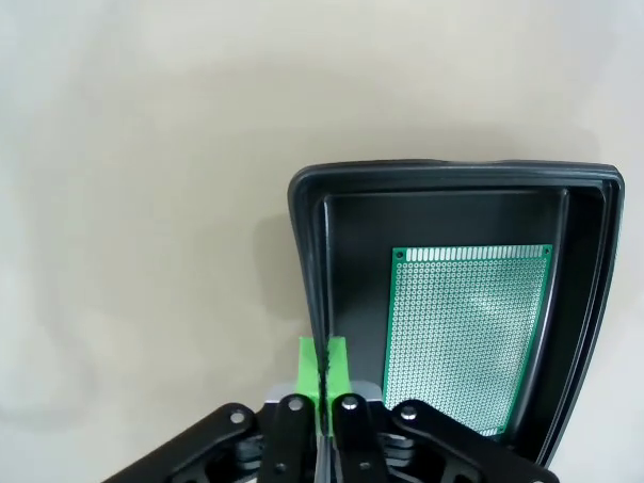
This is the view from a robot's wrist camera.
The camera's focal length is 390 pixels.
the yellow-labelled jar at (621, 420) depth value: Not in this picture
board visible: 1
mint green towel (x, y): No mint green towel in this image
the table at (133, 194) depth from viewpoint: 15 cm
